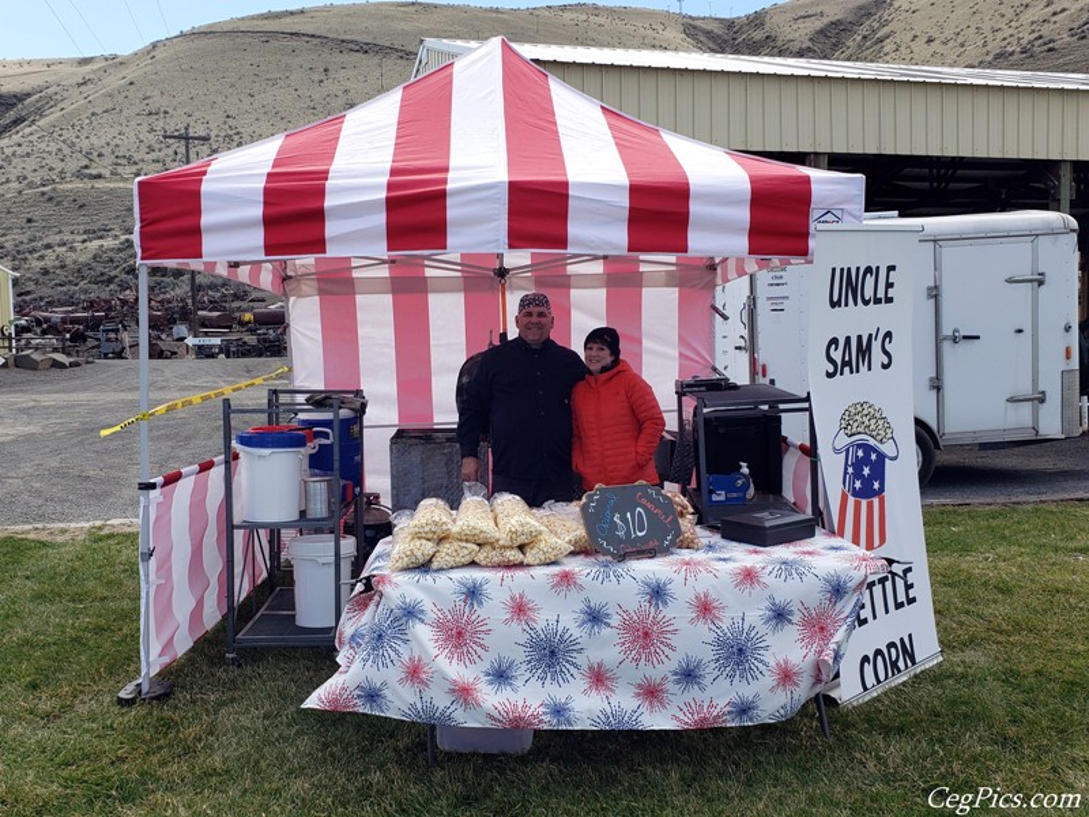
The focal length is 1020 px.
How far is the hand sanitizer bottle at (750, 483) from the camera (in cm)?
427.7
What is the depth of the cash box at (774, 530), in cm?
385.2
